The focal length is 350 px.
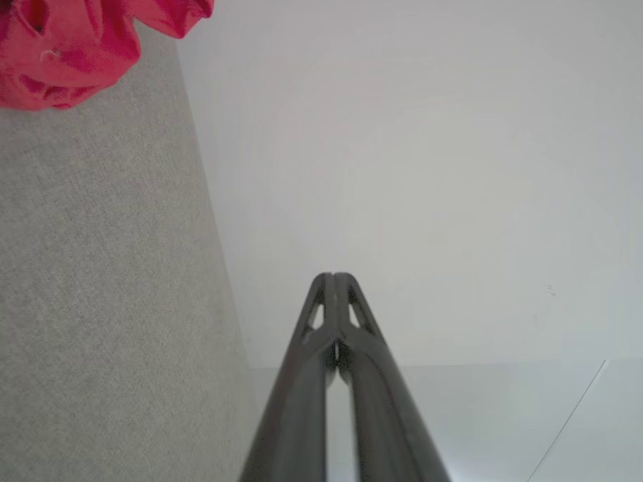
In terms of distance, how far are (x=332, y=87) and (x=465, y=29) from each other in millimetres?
186

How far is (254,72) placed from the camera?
0.469 meters

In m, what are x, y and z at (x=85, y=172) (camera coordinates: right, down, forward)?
(-0.135, -0.039, 0.199)

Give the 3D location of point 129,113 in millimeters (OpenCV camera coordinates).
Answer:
(-134, -89, 241)

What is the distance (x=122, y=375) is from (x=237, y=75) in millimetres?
398

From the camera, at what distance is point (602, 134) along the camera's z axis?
464 mm

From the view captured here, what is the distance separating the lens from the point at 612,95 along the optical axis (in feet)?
1.416

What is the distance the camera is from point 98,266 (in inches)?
8.25

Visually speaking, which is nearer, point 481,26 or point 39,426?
point 39,426

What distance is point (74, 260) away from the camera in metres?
0.192

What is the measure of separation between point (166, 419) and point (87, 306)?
0.446 feet

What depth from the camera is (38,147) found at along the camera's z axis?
16.9cm

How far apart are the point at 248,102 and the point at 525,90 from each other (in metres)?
0.380

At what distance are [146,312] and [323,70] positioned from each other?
1.233ft

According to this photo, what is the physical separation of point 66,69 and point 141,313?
0.531 feet

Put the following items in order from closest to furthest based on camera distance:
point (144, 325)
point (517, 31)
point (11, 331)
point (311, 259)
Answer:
1. point (11, 331)
2. point (144, 325)
3. point (517, 31)
4. point (311, 259)

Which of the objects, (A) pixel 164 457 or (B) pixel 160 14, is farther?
(A) pixel 164 457

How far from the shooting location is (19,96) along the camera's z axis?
0.141 m

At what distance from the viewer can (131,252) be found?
24.1cm

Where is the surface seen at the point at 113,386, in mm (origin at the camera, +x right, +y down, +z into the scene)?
(-130, 91, 221)

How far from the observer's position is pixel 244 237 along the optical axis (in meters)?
0.613

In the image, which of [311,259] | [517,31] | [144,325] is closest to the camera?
[144,325]

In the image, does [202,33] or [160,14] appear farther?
[202,33]
